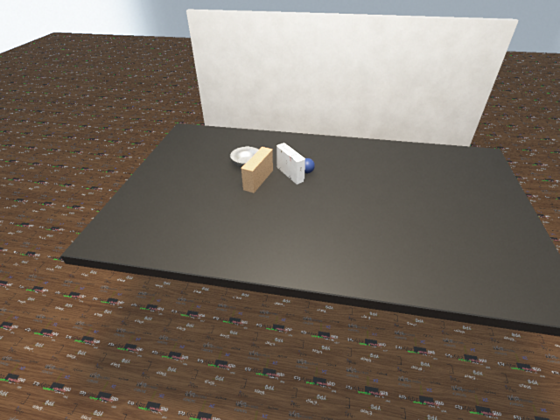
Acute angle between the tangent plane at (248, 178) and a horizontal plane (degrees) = 90°
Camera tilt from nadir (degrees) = 50°
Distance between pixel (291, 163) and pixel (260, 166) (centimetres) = 8.6 cm
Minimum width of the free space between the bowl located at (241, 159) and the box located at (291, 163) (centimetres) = 4.9 cm
